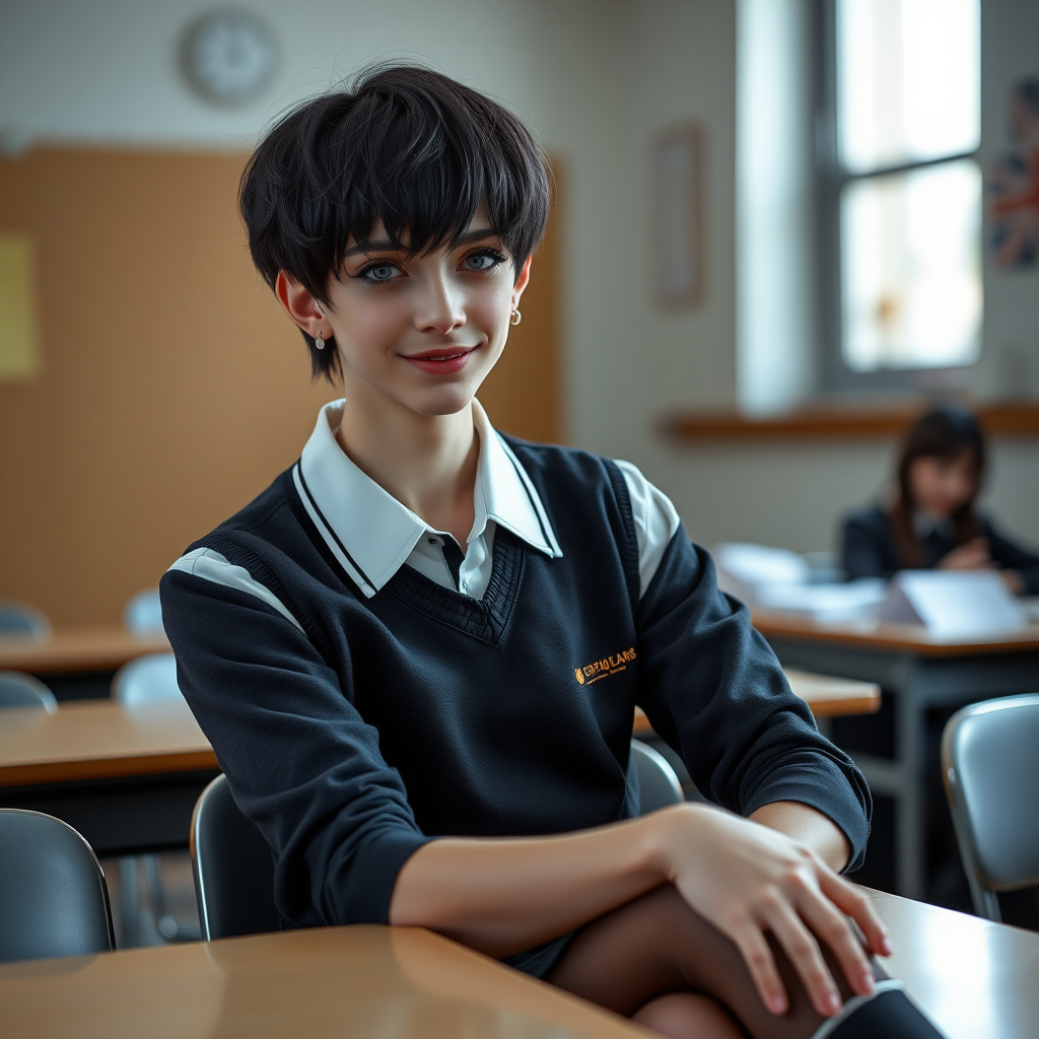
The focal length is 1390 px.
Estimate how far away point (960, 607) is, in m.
2.85
